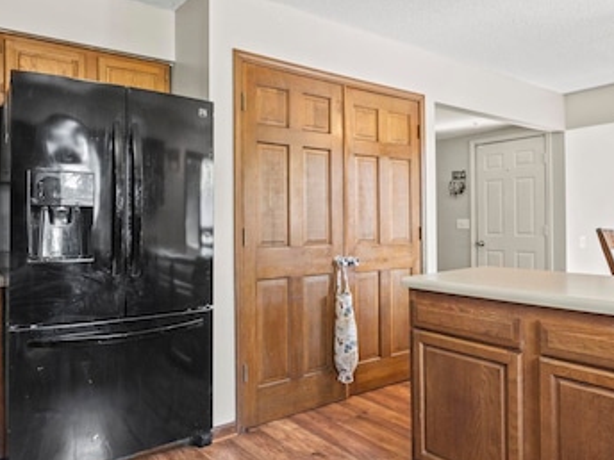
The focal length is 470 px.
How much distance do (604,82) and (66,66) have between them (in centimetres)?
487

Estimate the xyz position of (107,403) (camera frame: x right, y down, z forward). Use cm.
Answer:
(-94, 82, 220)

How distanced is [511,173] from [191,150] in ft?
14.2

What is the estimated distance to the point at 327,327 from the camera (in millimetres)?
3146

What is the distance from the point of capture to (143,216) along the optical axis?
228 centimetres

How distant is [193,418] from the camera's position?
247 cm

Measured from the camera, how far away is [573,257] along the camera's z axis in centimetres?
520

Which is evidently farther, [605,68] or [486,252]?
[486,252]

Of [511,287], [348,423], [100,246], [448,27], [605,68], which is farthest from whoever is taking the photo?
[605,68]

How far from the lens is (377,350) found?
3.46 metres

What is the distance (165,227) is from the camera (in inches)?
92.8

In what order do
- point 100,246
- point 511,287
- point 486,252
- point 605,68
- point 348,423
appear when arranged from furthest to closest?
point 486,252, point 605,68, point 348,423, point 100,246, point 511,287

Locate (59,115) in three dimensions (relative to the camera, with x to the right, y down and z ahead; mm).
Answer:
(-1117, -520, 2073)

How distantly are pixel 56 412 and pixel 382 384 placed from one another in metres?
2.19

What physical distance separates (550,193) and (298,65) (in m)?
3.51

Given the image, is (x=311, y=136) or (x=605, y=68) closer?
(x=311, y=136)

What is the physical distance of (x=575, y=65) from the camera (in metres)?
4.30

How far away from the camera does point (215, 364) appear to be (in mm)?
2654

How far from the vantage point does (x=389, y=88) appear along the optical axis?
3.57m

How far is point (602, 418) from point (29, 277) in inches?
88.5

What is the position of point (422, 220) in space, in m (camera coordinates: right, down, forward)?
(0.89, -0.08, 3.79)

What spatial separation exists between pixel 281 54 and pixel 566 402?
236cm

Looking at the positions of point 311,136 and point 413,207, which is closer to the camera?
point 311,136
